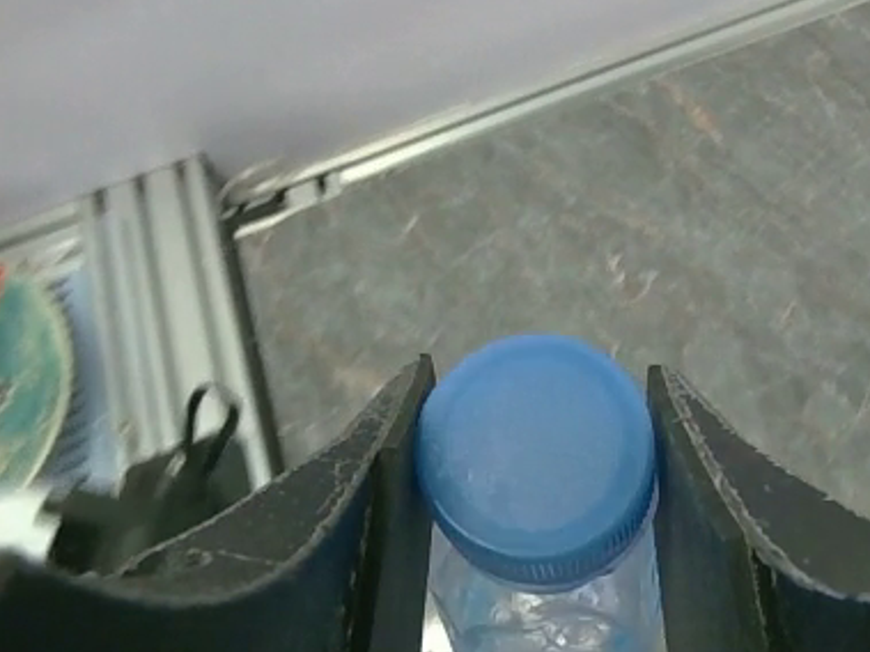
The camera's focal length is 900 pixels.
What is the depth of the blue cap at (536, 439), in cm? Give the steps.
Actual size ≈ 3.3 cm
Endpoints: (536, 336), (536, 588)
Size in the image = 588 - 336 = 252 px
Depth = focal length × actual size / size in the image = 900 × 3.3 / 252 = 11.8 cm
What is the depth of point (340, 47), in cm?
60.6
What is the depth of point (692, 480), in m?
0.098
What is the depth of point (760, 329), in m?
0.533
